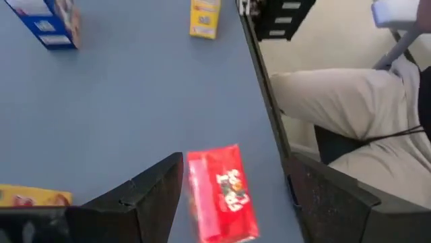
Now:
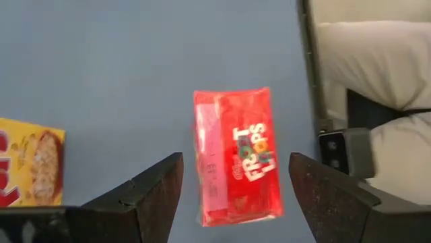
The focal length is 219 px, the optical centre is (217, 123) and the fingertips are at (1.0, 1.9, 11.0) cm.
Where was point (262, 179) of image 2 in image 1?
[241, 209]
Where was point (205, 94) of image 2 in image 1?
[195, 153]
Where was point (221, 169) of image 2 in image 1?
[211, 205]
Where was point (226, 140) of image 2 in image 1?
[212, 183]
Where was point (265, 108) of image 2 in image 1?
[237, 158]
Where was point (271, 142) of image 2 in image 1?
[244, 182]
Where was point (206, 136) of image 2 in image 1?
[198, 182]
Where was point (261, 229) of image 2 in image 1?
out of view
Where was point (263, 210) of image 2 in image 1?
[245, 233]
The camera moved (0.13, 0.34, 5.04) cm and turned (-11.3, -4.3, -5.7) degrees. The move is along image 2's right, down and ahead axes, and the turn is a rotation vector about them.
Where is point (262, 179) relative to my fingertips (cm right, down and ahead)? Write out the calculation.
Same point in image 1: (241, 209)
Lens distortion: small, but there's too little parallax to triangulate reliably
Depth ≈ 10.8 cm
Right of the camera = (x − centre x) × depth ÷ focal length = (262 − 217) × 10.8 ÷ 219 = 2.2 cm
Down from the camera = (y − centre y) × depth ÷ focal length = (179 − 123) × 10.8 ÷ 219 = 2.8 cm
From the fingertips = (right, down, depth) − fingertips = (2.2, 2.8, 10.8) − (1.0, 1.9, 11.0) = (1.2, 0.9, -0.2) cm
Between the fingers? yes
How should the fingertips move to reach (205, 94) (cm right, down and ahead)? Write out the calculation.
Same point in image 1: (195, 153)
Lens distortion: small
Without the rotation = (195, 153) rotated by (11.3, 4.3, 5.7) degrees = (211, 108)
Disparity in y = 108 − 94 = 14 px
Pixels from centre = 108 − 123 = -15 px
Depth = (focal length × move down − pixels from centre × move ahead) ÷ disparity = (219 × 0.34 − (-15) × 5.04) ÷ 14 = (74.46 − (-75.6)) ÷ 14 = 150.06 ÷ 14 = 10.7 cm
Right of the camera = (x − centre x) × depth ÷ focal length = (205 − 217) × 10.7 ÷ 219 = -0.6 cm
Down from the camera = (y − centre y) × depth ÷ focal length = (94 − 123) × 10.7 ÷ 219 = -1.4 cm
From the fingertips = (right, down, depth) − fingertips = (-0.6, -1.4, 10.7) − (1.0, 1.9, 11.0) = (-1.6, -3.3, -0.3) cm
Between the fingers? no
